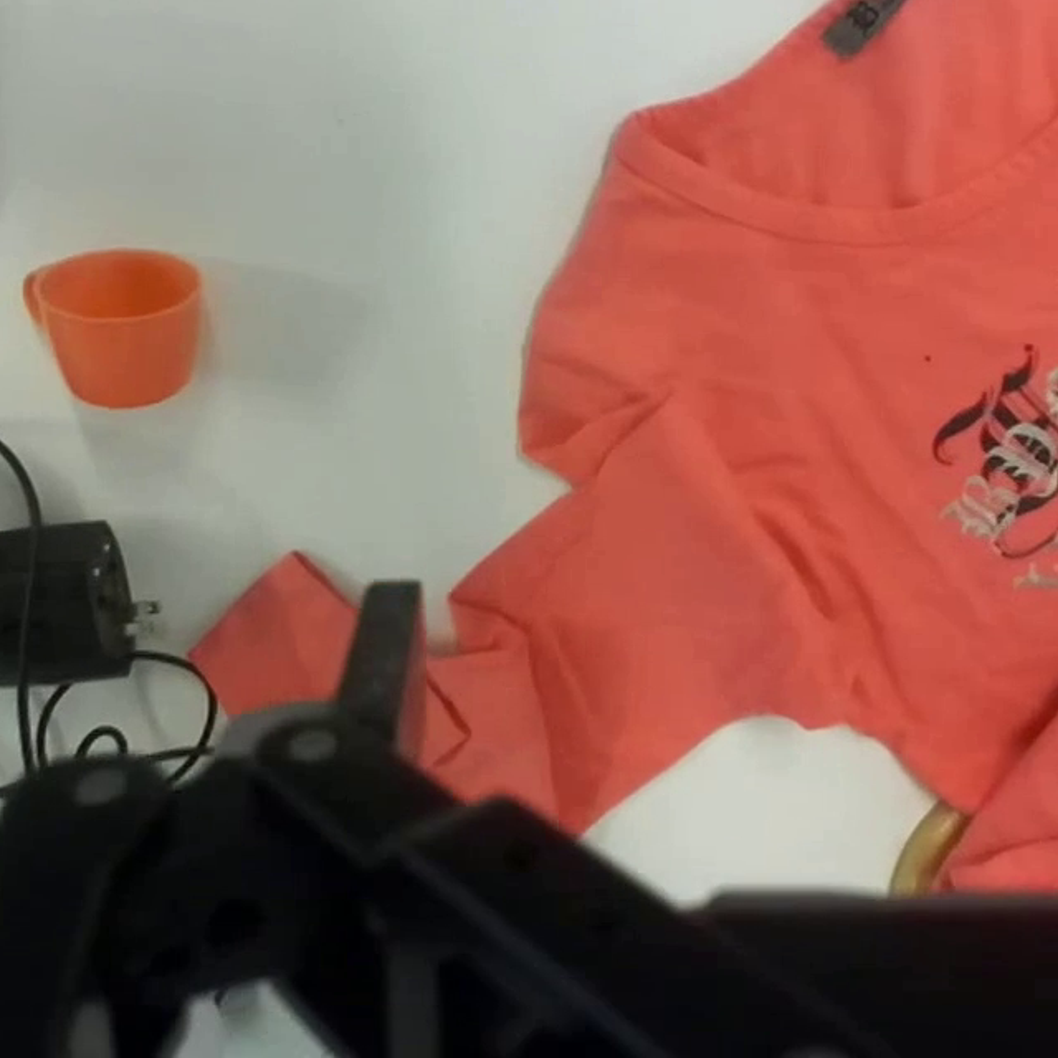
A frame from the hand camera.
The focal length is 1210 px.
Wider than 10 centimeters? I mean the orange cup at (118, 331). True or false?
False
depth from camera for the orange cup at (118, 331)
The range from the camera to the orange cup at (118, 331) is 16.3 inches.
